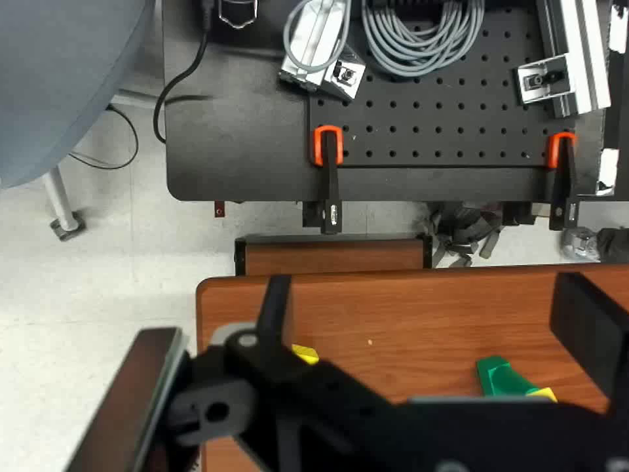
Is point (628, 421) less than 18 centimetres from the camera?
yes
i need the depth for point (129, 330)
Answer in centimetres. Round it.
126 centimetres
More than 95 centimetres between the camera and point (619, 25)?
no
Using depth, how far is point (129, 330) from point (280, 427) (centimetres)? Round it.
127 centimetres
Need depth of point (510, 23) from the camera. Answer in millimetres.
505 millimetres
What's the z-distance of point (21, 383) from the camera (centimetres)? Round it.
123 centimetres
